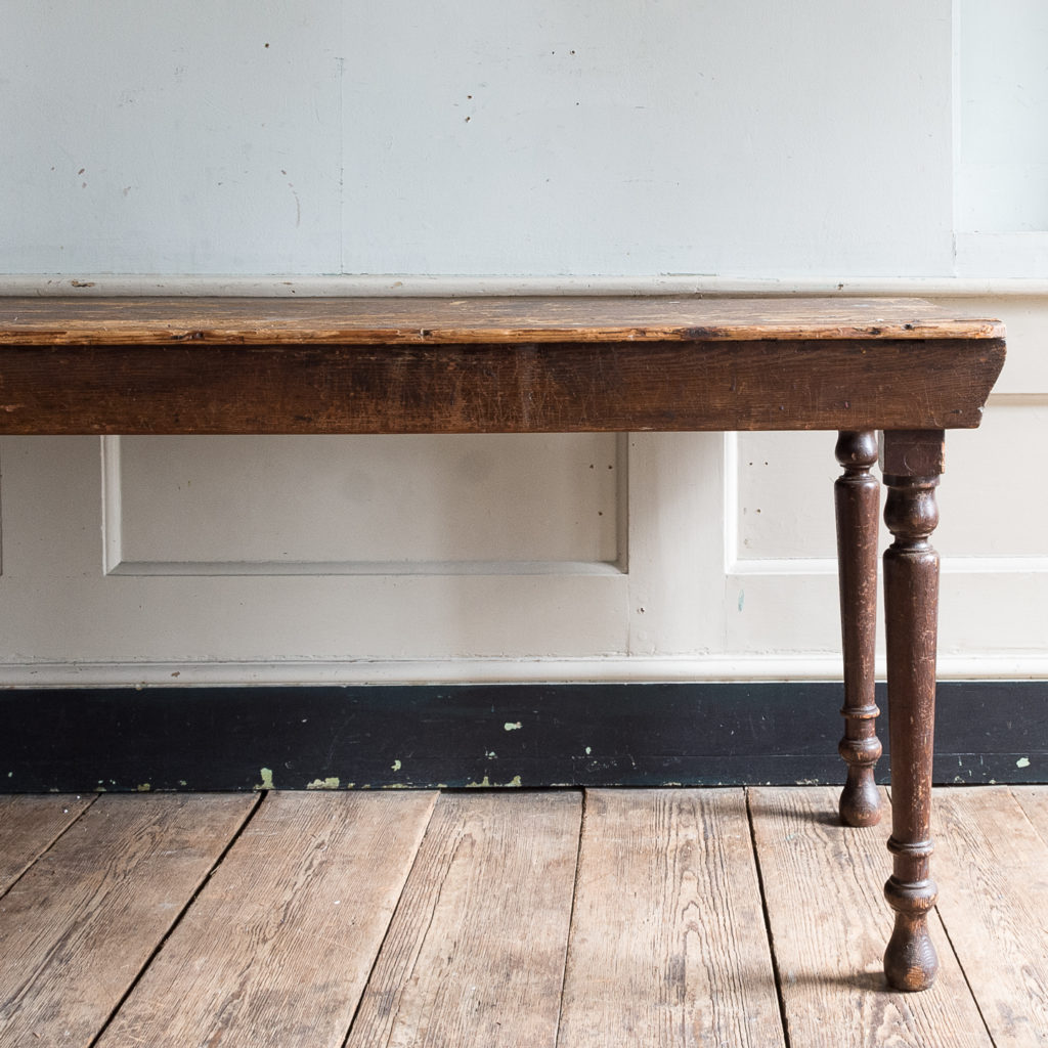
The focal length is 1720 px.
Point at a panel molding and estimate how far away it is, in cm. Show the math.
Position in the image: (343, 568)
Edge pixels: (103, 538), (627, 548)
Size in the image = sqrt((627 - 103)**2 + (548 - 538)**2) = 524 px
True size ~ 77.8 cm
Depth = focal length * true size / size in the image = 1720 * 77.8 / 524 = 255.4 cm
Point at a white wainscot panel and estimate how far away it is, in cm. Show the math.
Position in the image: (359, 506)
Edge pixels: (107, 506), (619, 500)
Size in the image = sqrt((619 - 107)**2 + (506 - 500)**2) = 512 px
True size ~ 75.9 cm
Depth = focal length * true size / size in the image = 1720 * 75.9 / 512 = 255.0 cm
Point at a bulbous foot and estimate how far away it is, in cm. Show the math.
Position in the image: (911, 936)
Edge pixels: (911, 883), (911, 992)
Size in the image = 992 - 883 = 109 px
True size ~ 12.3 cm
Depth = focal length * true size / size in the image = 1720 * 12.3 / 109 = 194.1 cm
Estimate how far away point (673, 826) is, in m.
2.395
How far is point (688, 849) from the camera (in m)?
2.315
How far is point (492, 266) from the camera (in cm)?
247.7
